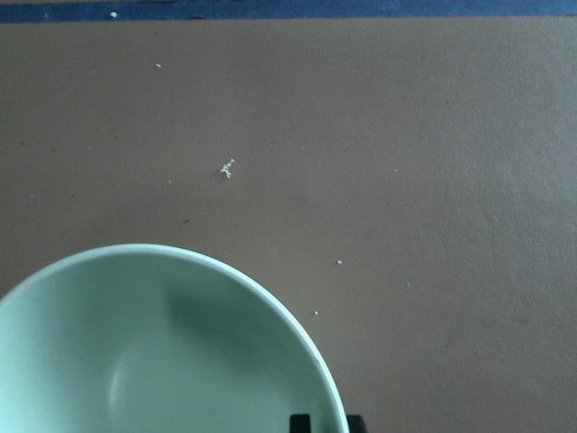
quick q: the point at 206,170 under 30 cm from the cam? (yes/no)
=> yes
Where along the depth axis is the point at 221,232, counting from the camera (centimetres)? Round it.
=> about 19 cm
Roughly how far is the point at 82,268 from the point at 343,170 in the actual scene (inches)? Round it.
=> about 4 in
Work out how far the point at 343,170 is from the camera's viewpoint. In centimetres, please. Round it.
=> about 19 cm
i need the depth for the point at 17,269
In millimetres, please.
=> about 196 mm
